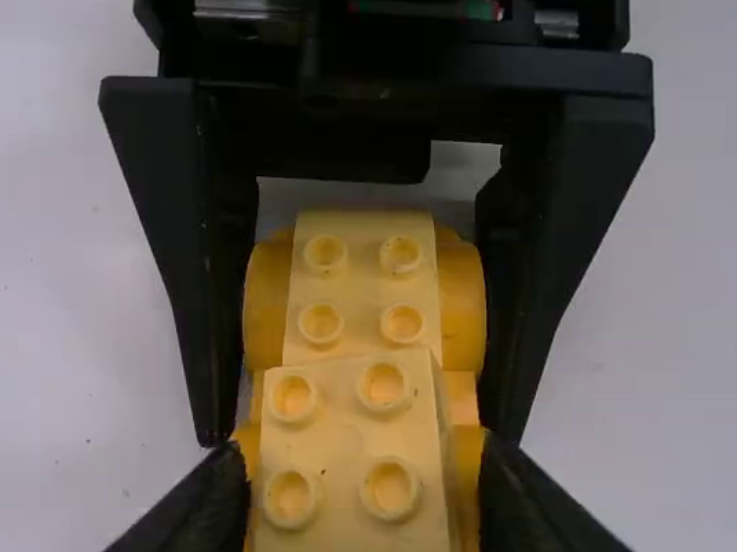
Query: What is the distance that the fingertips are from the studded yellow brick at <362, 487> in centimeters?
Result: 1.3 cm
